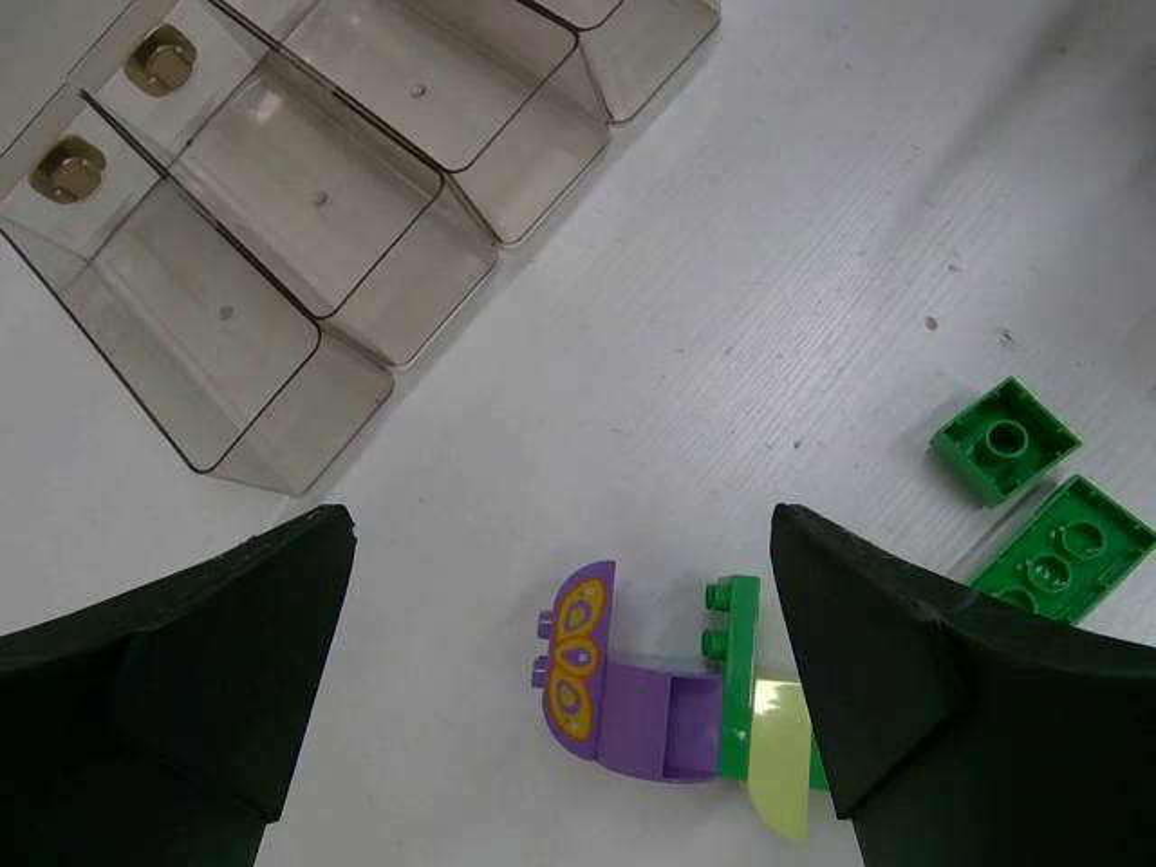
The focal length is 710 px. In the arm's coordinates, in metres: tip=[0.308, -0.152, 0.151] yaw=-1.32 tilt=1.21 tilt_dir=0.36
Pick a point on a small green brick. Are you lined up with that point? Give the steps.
Small green brick: pixel (728, 649)
Going straight down, the gripper lands at: (671, 585)
Offset right in the picture ≈ 0.024 m
Offset up in the picture ≈ -0.026 m
Picture right, in the arm's axes = (cos(yaw), sin(yaw)) = (cos(-1.32), sin(-1.32)) = (0.248, -0.969)
Picture up, in the arm's axes = (-sin(yaw), cos(yaw)) = (0.969, 0.248)
Move = offset right · picture right + offset up · picture up = 0.024 · (0.248, -0.969) + (-0.026) · (0.969, 0.248) = (-0.019, -0.030) m
Goal = tip + move = (0.308, -0.152) + (-0.019, -0.030) = (0.289, -0.182) m
Length of the move = √((-0.019)² + (-0.030)²) = 0.036 m
Lined up (within 0.02 m)? 0.036 ≥ 0.02, so no
